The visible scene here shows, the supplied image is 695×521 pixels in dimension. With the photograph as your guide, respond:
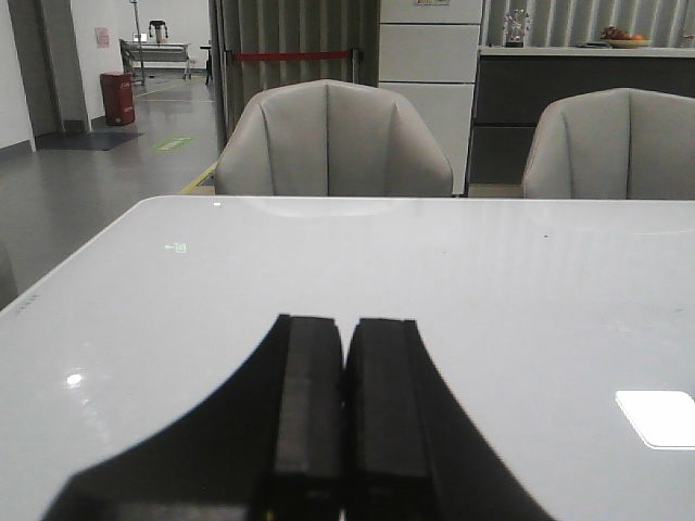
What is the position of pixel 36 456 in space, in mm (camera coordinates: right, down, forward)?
(-204, 144, 351)

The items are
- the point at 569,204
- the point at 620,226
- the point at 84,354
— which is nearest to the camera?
the point at 84,354

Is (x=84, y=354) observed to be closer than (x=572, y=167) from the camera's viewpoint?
Yes

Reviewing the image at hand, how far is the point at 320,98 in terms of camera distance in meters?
1.191

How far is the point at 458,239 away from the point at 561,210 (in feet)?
0.778

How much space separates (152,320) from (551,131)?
2.807ft

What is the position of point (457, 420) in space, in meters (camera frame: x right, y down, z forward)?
(0.017, 0.029, 0.083)

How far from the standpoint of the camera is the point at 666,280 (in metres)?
0.611

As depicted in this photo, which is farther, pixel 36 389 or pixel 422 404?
pixel 36 389

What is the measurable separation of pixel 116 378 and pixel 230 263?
0.242m

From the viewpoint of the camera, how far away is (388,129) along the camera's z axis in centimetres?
116.4

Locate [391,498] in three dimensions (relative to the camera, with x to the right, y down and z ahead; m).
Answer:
(0.006, 0.034, 0.069)

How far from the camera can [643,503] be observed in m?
0.315

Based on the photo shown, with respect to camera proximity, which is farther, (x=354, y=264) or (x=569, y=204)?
(x=569, y=204)

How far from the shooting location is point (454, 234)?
2.475 ft

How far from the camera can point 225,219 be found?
812 millimetres

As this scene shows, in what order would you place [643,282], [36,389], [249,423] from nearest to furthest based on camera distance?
1. [249,423]
2. [36,389]
3. [643,282]

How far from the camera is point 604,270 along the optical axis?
0.637 m

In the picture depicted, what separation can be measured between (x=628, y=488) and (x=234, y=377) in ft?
1.081

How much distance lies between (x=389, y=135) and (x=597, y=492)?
92.1 cm

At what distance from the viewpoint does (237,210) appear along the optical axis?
2.820 ft

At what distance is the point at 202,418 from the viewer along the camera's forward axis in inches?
3.06

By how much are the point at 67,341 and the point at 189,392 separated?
15.0 centimetres
